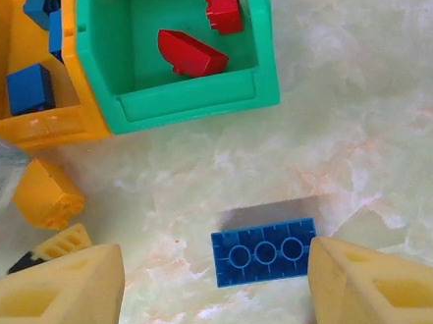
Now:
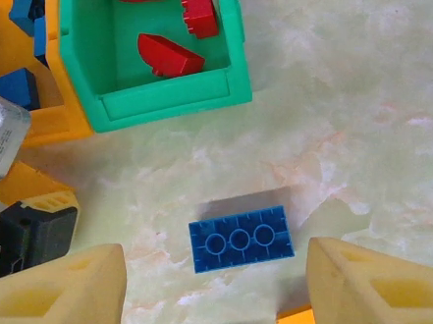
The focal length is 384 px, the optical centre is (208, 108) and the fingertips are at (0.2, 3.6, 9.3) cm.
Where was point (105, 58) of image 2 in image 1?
[123, 55]
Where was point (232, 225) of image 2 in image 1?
[257, 236]
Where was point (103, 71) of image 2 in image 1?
[121, 68]
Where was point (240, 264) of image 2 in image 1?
[265, 279]
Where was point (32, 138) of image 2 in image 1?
[46, 139]
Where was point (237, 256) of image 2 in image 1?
[262, 270]
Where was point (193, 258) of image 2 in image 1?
[216, 271]
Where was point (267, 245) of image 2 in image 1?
[295, 260]
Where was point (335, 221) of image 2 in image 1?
[367, 234]
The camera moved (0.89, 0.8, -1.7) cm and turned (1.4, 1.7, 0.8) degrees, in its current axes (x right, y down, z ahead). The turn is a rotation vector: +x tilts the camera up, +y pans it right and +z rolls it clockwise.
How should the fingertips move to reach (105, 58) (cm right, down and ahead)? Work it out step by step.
In image 1: (123, 55)
Lens distortion: small
With the camera's turn undone = (123, 55) rotated by (-1.4, -1.7, -0.8) degrees = (111, 65)
Shift in y = 65 - 58 = 7 px, too small to triangulate
Depth: about 31.2 cm
Right of the camera = (x - centre x) * depth / focal length = (105 - 208) * 31.2 / 384 = -8.4 cm
Down from the camera = (y - centre y) * depth / focal length = (58 - 108) * 31.2 / 384 = -4.1 cm
Offset = (right, down, depth) - fingertips = (-8.4, -4.1, 31.2) - (0.2, 3.6, 9.3) = (-8.6, -7.7, 21.9) cm
Between the fingers? no
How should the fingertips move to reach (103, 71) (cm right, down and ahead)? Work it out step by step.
In image 1: (121, 68)
Lens distortion: small
With the camera's turn undone = (121, 68) rotated by (-1.4, -1.7, -0.8) degrees = (109, 79)
Shift in y = 79 - 71 = 8 px, too small to triangulate
Depth: about 30.1 cm
Right of the camera = (x - centre x) * depth / focal length = (103 - 208) * 30.1 / 384 = -8.2 cm
Down from the camera = (y - centre y) * depth / focal length = (71 - 108) * 30.1 / 384 = -2.9 cm
Offset = (right, down, depth) - fingertips = (-8.2, -2.9, 30.1) - (0.2, 3.6, 9.3) = (-8.4, -6.5, 20.8) cm
Between the fingers? no
